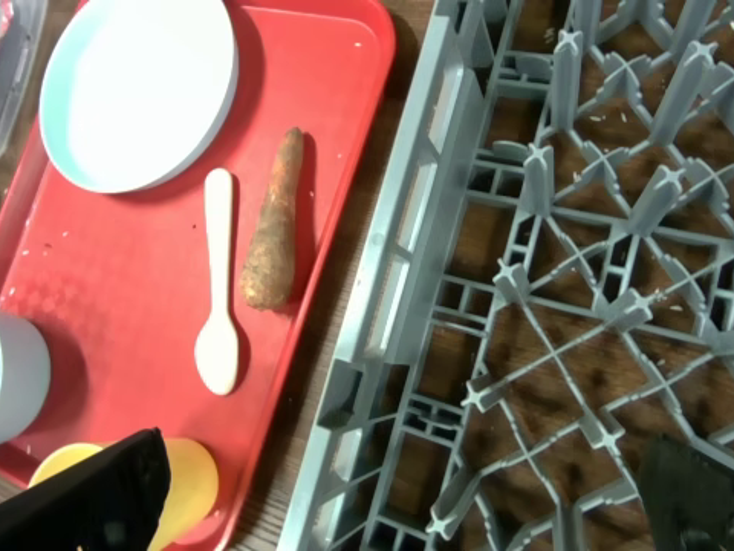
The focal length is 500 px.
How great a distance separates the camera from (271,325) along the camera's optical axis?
33.6 cm

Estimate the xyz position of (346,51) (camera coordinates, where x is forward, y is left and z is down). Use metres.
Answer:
(0.350, 0.014, -0.158)

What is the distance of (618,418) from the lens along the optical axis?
0.25 metres

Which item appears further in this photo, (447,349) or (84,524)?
(447,349)

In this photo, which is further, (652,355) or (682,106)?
(652,355)

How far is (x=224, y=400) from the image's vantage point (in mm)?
342

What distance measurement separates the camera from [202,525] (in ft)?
1.09

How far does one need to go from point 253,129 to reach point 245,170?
0.03 m

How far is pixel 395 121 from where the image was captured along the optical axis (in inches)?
12.83

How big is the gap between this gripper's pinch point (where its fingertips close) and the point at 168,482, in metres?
0.05

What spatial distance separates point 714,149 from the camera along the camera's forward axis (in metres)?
0.25

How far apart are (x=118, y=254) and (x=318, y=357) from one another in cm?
18.9

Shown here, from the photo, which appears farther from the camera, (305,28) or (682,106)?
(305,28)

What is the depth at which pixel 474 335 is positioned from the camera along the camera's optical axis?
281mm

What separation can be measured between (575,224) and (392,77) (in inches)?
6.17

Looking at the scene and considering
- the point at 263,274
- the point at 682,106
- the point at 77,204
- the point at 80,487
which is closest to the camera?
the point at 80,487

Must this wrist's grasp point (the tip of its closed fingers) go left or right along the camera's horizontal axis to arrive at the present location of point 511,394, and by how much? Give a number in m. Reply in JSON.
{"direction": "right", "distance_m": 0.074}

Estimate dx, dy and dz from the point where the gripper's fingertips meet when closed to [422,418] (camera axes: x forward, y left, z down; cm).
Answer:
(18.3, -2.5, 4.6)

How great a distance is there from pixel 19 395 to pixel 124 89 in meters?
0.25

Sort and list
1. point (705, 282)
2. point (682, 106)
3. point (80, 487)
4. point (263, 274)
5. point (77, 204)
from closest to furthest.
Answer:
point (80, 487)
point (682, 106)
point (705, 282)
point (263, 274)
point (77, 204)

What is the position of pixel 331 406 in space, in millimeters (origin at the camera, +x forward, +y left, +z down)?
(218, 15, 57)

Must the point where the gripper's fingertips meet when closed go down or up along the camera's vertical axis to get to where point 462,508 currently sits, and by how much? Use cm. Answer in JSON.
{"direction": "down", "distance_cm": 6.6}

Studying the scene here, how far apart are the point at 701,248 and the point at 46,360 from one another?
0.45 metres

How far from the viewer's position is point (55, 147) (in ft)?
1.37

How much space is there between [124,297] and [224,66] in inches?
7.38

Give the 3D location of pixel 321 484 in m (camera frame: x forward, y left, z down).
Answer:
(0.212, 0.019, 0.088)

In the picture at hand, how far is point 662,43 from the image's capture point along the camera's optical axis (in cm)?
26.7
